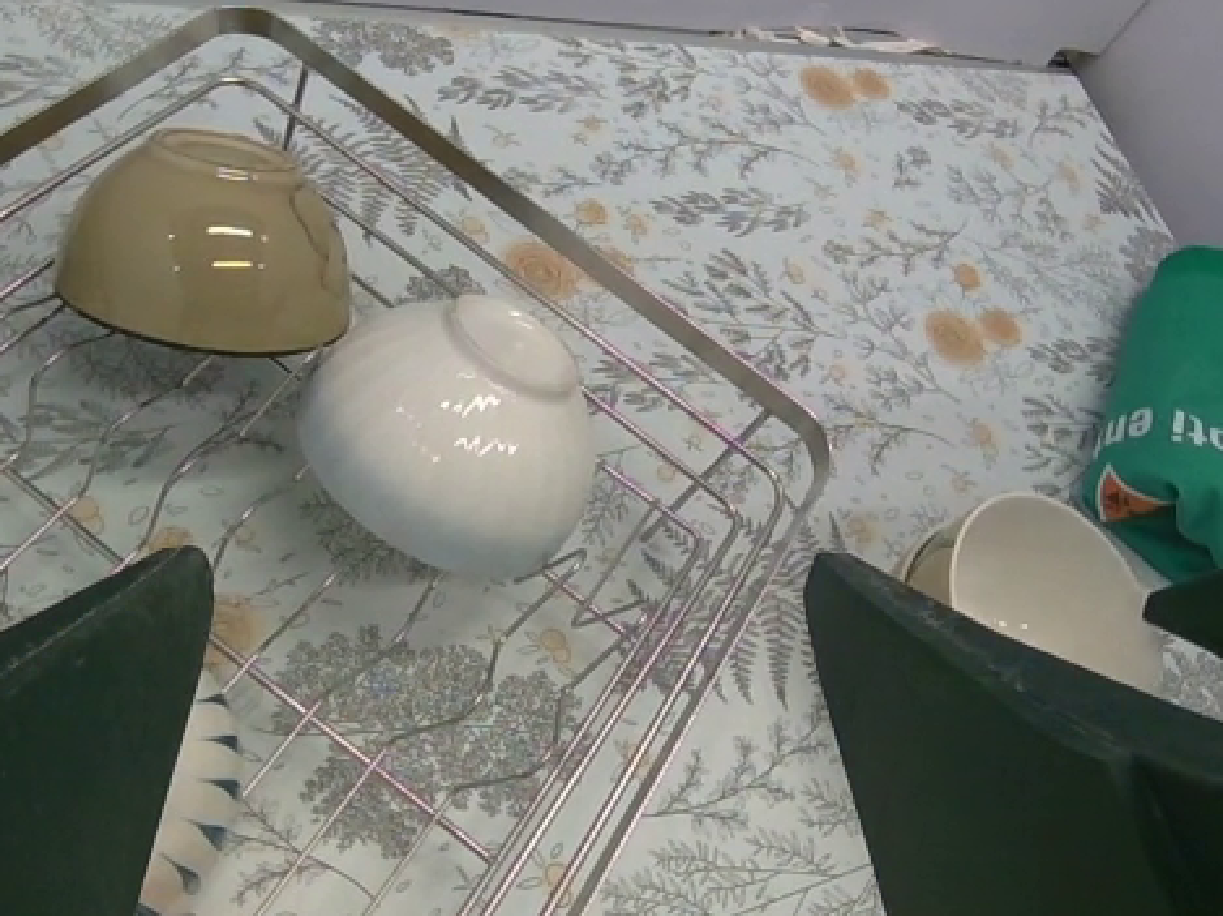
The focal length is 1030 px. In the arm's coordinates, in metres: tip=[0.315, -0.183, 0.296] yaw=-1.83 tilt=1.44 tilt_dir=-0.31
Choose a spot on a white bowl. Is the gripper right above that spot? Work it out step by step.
White bowl: pixel (442, 416)
Going straight down, the gripper lands at: (277, 874)
Error right in the image ≈ 0.025 m
Error up in the image ≈ 0.130 m
Image right, in the arm's axes = (cos(yaw), sin(yaw)) = (cos(-1.83), sin(-1.83)) = (-0.256, -0.967)
Image up, in the arm's axes = (-sin(yaw), cos(yaw)) = (0.967, -0.256)
Move = error right · image right + error up · image up = 0.025 · (-0.256, -0.967) + 0.130 · (0.967, -0.256) = (0.119, -0.057) m
Goal = tip + move = (0.315, -0.183) + (0.119, -0.057) = (0.434, -0.240) m
Length of the move = √(0.119² + (-0.057)²) = 0.132 m
Lined up (within 0.02 m)? 0.132 ≥ 0.02, so no
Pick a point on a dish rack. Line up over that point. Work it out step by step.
Dish rack: pixel (460, 742)
Going straight down, the gripper lands at: (277, 874)
Error right in the image ≈ 0.066 m
Error up in the image ≈ 0.054 m
Image right, in the arm's axes = (cos(yaw), sin(yaw)) = (cos(-1.83), sin(-1.83)) = (-0.256, -0.967)
Image up, in the arm's axes = (-sin(yaw), cos(yaw)) = (0.967, -0.256)
Move = error right · image right + error up · image up = 0.066 · (-0.256, -0.967) + 0.054 · (0.967, -0.256) = (0.035, -0.078) m
Goal = tip + move = (0.315, -0.183) + (0.035, -0.078) = (0.350, -0.261) m
Length of the move = √(0.035² + (-0.078)²) = 0.085 m
Lined up already (within 0.02 m)? 0.085 ≥ 0.02, so no
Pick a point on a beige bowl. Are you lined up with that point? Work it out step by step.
Beige bowl: pixel (204, 246)
Going straight down, the gripper lands at: (277, 874)
Error right in the image ≈ -0.062 m
Error up in the image ≈ 0.182 m
Image right, in the arm's axes = (cos(yaw), sin(yaw)) = (cos(-1.83), sin(-1.83)) = (-0.256, -0.967)
Image up, in the arm's axes = (-sin(yaw), cos(yaw)) = (0.967, -0.256)
Move = error right · image right + error up · image up = -0.062 · (-0.256, -0.967) + 0.182 · (0.967, -0.256) = (0.192, 0.013) m
Goal = tip + move = (0.315, -0.183) + (0.192, 0.013) = (0.507, -0.170) m
Length of the move = √(0.192² + 0.013²) = 0.192 m
Lined up (within 0.02 m)? 0.192 ≥ 0.02, so no
